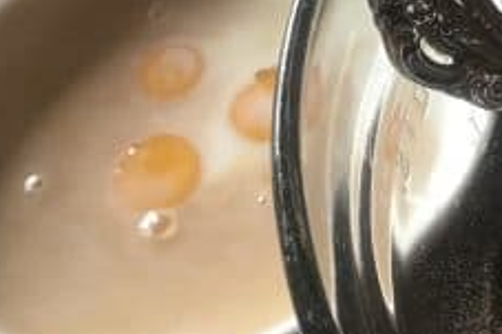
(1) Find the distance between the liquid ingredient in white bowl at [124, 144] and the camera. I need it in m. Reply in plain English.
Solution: It's 0.673 m away.
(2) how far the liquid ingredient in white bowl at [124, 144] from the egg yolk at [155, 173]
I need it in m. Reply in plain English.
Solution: I get 0.015 m.
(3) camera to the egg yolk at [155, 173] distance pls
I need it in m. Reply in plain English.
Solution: I'd say 0.666 m.
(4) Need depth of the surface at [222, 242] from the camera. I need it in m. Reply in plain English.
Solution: About 0.651 m.
